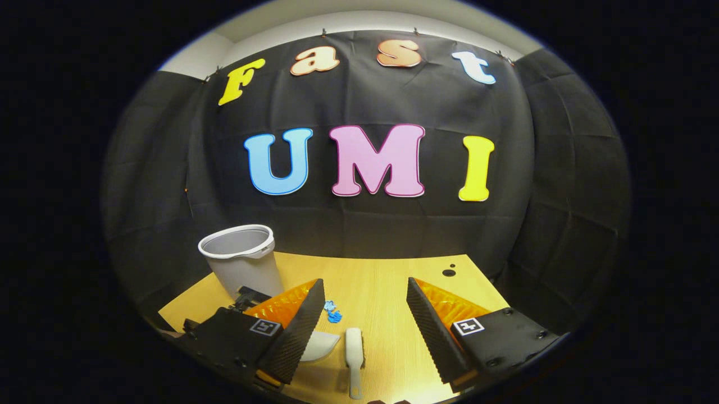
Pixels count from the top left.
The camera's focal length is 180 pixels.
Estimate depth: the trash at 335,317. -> 38.5 centimeters.
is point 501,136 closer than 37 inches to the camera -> Yep.
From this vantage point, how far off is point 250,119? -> 56.0 centimeters.
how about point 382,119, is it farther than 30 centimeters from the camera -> Yep.
